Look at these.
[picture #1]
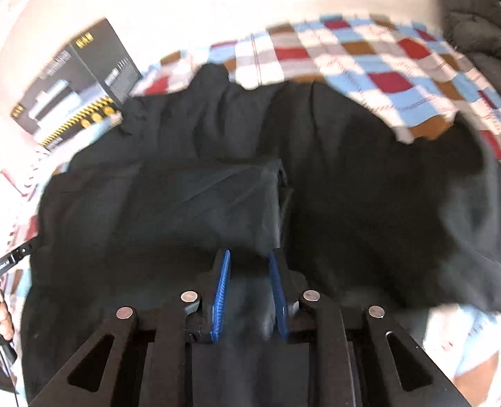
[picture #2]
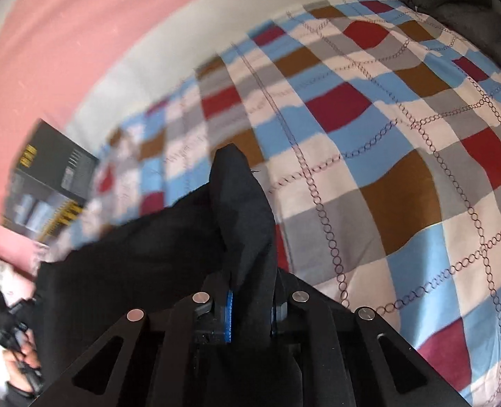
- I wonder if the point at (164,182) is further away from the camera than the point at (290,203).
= yes
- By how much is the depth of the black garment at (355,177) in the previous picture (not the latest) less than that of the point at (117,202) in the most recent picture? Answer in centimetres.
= 20.8
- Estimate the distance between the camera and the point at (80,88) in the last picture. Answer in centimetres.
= 36.5
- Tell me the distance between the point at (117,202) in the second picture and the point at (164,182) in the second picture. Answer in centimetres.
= 13.4
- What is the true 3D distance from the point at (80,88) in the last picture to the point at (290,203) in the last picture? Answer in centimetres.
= 58.3
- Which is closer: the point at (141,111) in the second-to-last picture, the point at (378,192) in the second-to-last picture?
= point at (378,192) in the second-to-last picture
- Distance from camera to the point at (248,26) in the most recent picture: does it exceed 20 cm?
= yes
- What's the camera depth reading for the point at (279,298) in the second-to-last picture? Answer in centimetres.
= 7.8
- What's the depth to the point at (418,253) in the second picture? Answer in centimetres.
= 11.5
